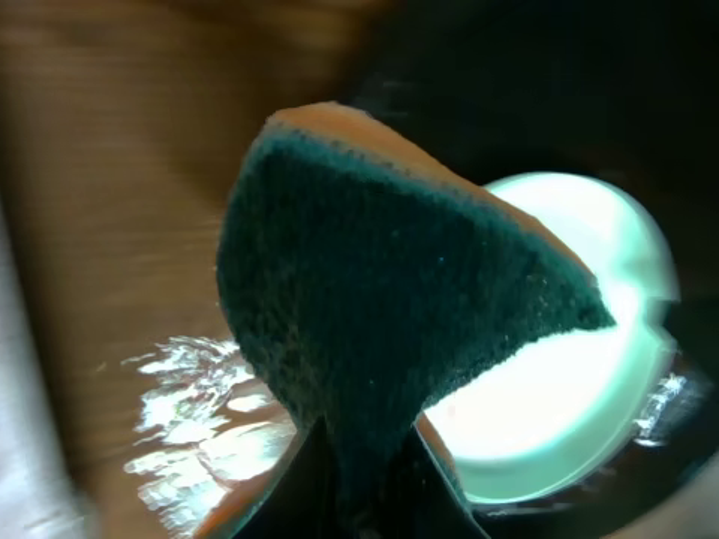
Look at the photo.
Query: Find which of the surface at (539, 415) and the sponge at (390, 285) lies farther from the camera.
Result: The surface at (539, 415)
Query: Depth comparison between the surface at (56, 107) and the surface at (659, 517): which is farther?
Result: The surface at (659, 517)
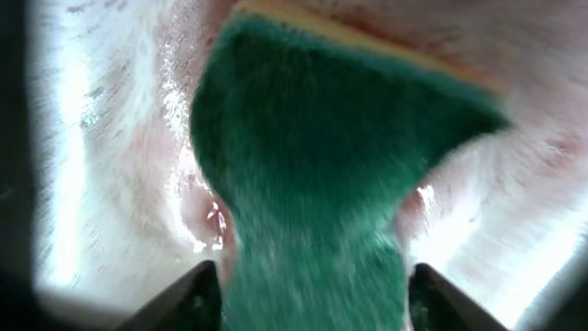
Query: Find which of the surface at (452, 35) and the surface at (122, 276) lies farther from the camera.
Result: The surface at (122, 276)
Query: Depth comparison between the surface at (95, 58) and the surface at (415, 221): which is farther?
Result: The surface at (415, 221)
